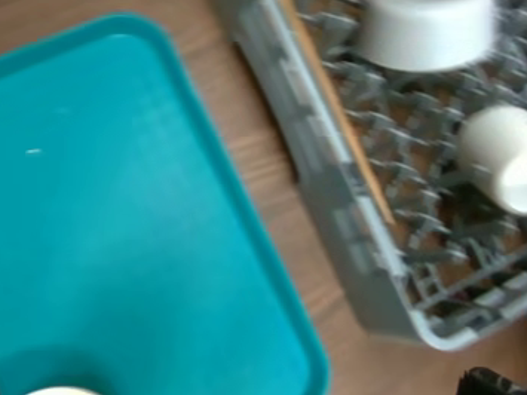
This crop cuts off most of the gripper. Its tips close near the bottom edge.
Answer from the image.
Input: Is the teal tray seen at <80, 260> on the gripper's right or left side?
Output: left
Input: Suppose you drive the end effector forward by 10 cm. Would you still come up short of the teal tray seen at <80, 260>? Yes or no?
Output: yes
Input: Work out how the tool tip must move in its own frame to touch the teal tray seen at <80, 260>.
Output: left by 13.2 cm / down by 15.3 cm / forward by 29.7 cm
